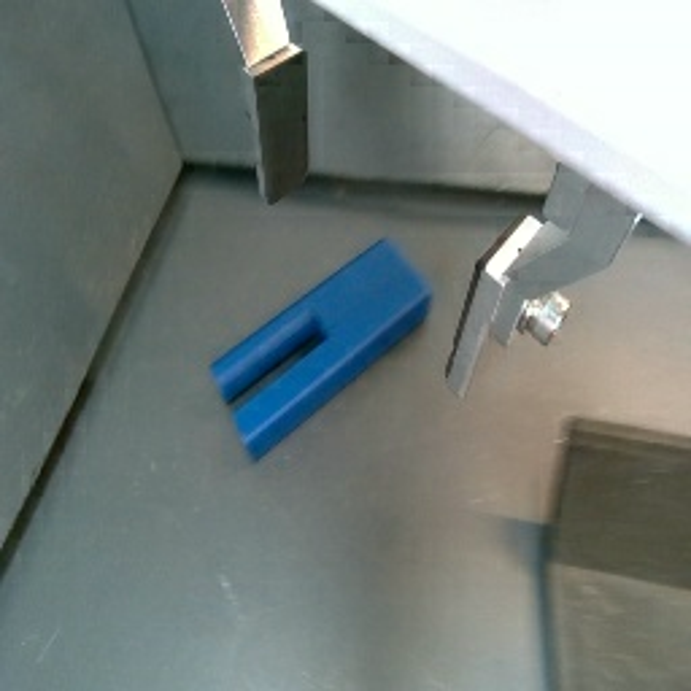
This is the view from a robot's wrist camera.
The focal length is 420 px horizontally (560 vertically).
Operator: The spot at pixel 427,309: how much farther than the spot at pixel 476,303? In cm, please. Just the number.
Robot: 8.5
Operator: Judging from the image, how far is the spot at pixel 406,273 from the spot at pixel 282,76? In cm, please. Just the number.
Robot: 8.9
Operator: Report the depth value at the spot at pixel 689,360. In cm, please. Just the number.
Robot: 19.3
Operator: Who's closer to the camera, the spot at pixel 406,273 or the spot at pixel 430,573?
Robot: spot at pixel 430,573
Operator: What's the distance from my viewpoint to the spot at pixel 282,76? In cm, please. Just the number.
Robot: 14.8
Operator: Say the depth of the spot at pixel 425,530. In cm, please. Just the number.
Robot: 16.6
